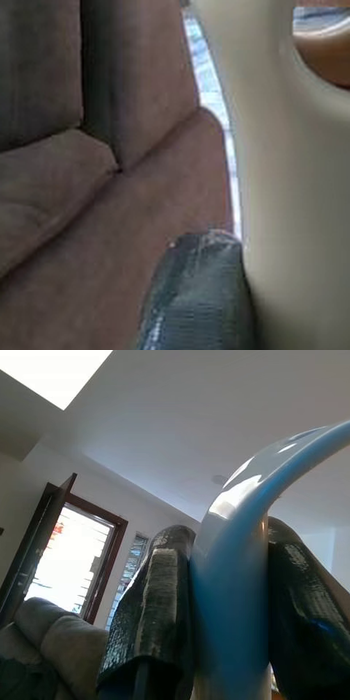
**The surface at <89, 49> is further than the surface at <333, 221> by how much? I need it in centimeters. Just the number.**
82.0

**So how far away from us is the surface at <270, 91> in this picture? I need it in centimeters. Just the number.**
6.5

**How far apart are the surface at <277, 283> and the surface at <9, 54> in real space, point to point? I need it in centimeters. Just the number.**
79.5

**Could you work out the distance between the surface at <89, 49> and the surface at <333, 221>? I need it in centimeters. Just the number.**
84.2

